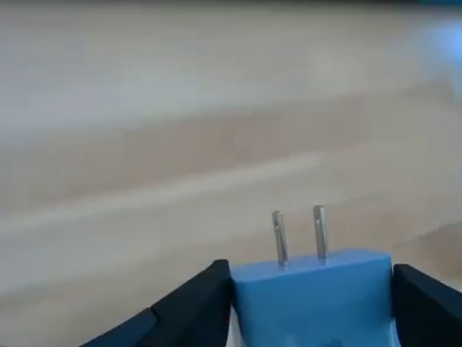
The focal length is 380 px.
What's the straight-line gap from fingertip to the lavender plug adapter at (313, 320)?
My estimate: 1.5 centimetres.
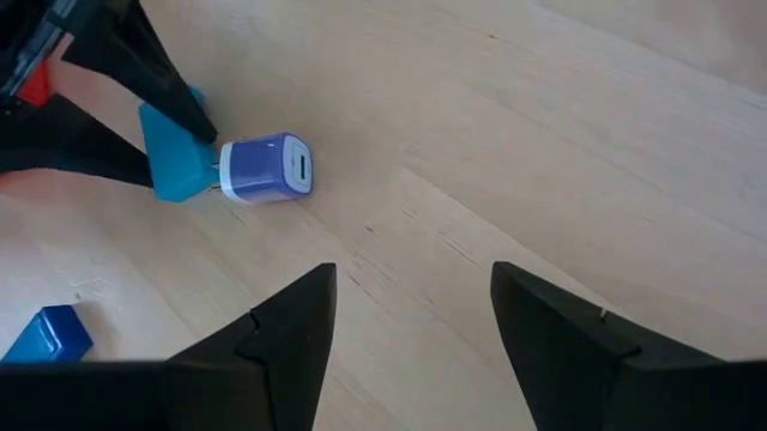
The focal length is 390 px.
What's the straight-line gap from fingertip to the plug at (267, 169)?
My estimate: 10.2 centimetres.
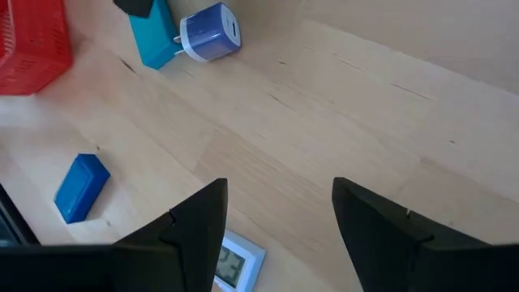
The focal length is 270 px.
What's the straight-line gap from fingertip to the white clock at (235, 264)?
My estimate: 9.4 centimetres.
